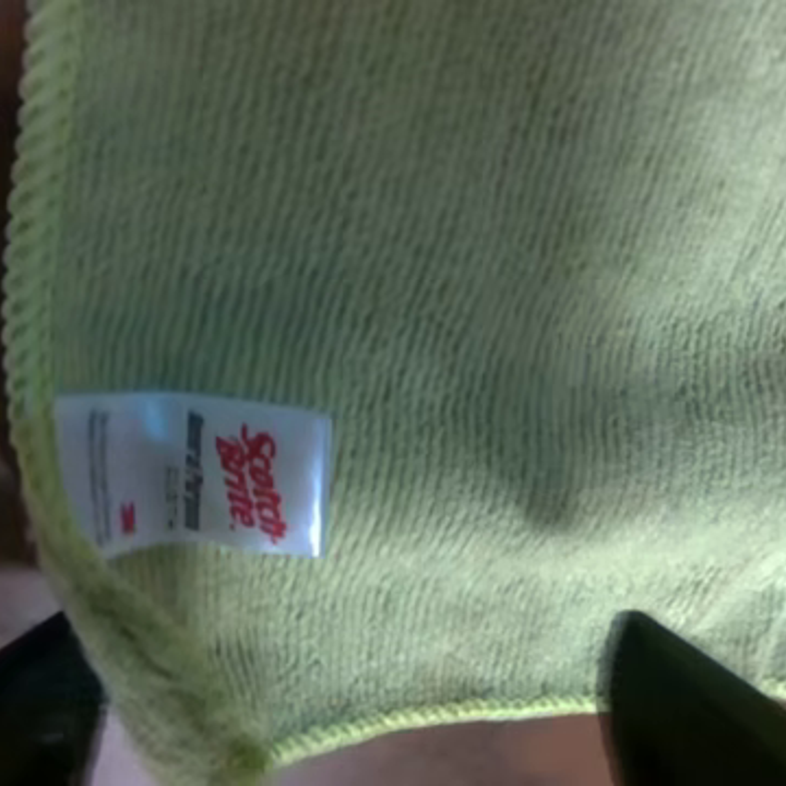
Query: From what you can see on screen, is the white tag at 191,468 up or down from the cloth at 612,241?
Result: down
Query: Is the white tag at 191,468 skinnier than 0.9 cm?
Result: nope
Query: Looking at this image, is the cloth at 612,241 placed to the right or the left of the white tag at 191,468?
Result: right
